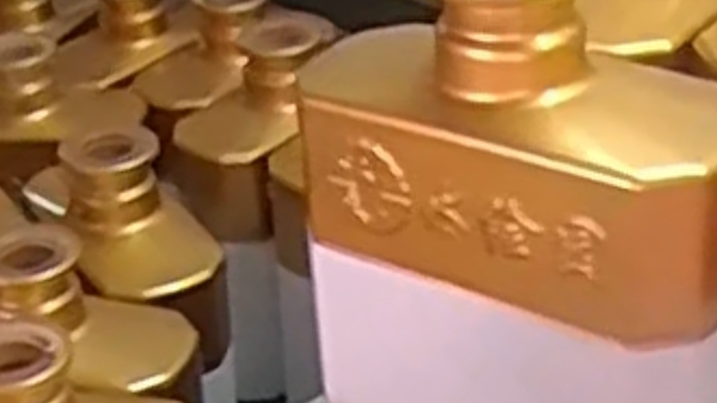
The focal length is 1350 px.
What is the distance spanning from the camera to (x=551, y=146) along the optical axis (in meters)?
0.321

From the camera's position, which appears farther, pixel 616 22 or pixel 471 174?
pixel 616 22

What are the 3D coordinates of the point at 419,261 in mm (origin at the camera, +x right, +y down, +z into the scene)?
(15, 15, 342)

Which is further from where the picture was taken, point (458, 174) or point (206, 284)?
point (206, 284)

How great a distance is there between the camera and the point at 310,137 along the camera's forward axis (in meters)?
0.345

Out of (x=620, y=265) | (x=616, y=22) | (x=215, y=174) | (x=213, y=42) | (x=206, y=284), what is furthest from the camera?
(x=213, y=42)

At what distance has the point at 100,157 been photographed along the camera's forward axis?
49.6 centimetres

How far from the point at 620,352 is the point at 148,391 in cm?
16.8

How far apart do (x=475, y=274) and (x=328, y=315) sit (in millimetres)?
54

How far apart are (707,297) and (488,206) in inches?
2.07

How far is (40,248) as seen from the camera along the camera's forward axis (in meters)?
0.447

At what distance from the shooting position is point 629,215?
29.9 cm

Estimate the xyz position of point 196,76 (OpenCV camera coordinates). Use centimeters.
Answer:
(-7.9, -6.1, 65.2)

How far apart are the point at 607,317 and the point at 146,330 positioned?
0.618ft

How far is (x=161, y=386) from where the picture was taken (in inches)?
16.88

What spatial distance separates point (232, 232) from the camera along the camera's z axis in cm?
58.2

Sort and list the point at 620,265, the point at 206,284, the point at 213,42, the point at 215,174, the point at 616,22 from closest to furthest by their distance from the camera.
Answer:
the point at 620,265 < the point at 616,22 < the point at 206,284 < the point at 215,174 < the point at 213,42

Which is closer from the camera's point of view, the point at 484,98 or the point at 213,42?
the point at 484,98

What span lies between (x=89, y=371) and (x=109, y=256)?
83 mm

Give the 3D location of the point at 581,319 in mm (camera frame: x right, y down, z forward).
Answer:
(51, 27, 319)

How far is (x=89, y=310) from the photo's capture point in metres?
0.451

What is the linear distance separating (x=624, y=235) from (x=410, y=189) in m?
0.055

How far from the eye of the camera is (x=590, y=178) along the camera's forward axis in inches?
11.80
